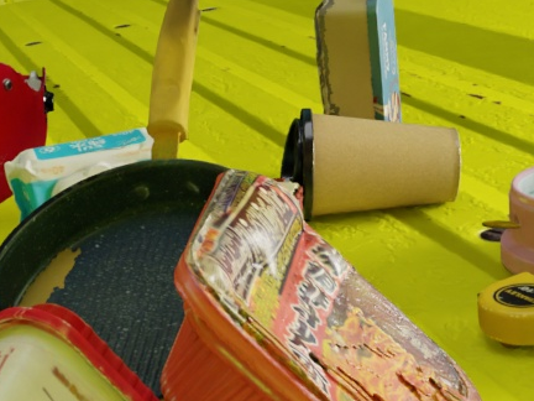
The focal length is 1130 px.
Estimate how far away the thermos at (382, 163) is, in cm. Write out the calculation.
Edges: (282, 160), (459, 182)
Real size parallel to the image plane ≈ 14.6 cm
Size in pixels = √((459 - 282)² + (182 - 160)²) = 178 px
Distance from the camera = focal length × real size / size in pixels = 1130 × 14.6 / 178 = 92.7 cm
